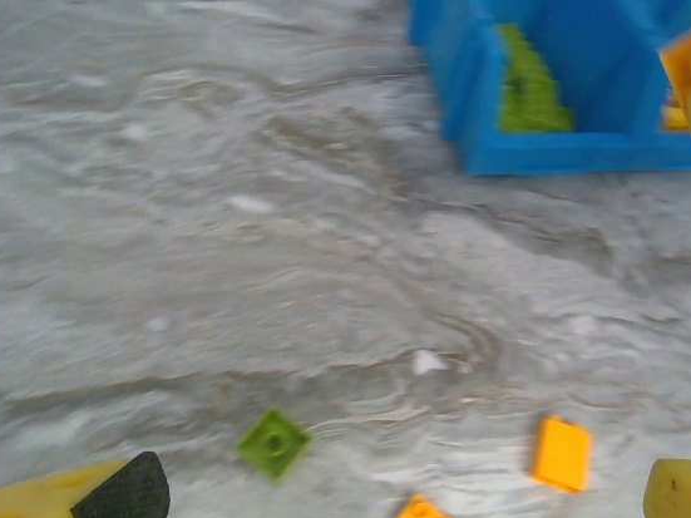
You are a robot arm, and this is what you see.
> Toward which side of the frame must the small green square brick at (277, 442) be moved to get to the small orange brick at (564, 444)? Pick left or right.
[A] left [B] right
B
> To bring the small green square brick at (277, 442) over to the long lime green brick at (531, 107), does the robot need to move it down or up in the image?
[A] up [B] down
A
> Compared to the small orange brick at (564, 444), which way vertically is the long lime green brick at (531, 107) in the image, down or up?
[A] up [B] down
A
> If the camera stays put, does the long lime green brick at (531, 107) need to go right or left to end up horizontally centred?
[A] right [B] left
B
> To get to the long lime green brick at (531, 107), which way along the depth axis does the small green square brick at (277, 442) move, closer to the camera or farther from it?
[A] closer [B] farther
B
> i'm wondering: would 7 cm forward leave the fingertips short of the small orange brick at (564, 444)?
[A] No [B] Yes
B
